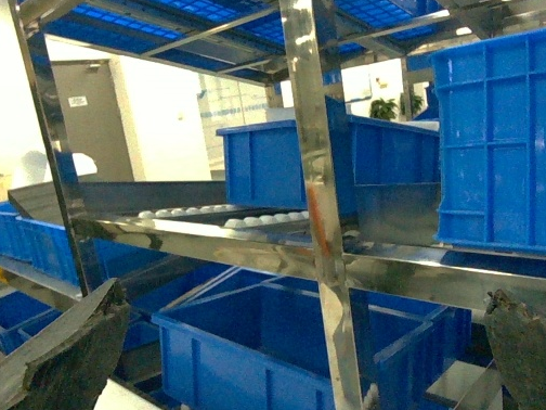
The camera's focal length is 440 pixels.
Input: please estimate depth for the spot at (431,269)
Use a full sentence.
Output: The distance from the camera to the spot at (431,269) is 37.5 centimetres.
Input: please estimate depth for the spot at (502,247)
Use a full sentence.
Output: The distance from the camera to the spot at (502,247) is 34.3 centimetres.
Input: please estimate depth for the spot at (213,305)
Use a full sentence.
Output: The distance from the camera to the spot at (213,305) is 98.1 centimetres.
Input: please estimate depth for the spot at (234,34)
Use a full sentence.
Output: The distance from the camera to the spot at (234,34) is 100.8 centimetres.
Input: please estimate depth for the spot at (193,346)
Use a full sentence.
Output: The distance from the camera to the spot at (193,346) is 81.1 centimetres.
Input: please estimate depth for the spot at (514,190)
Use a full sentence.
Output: The distance from the camera to the spot at (514,190) is 34.3 centimetres.
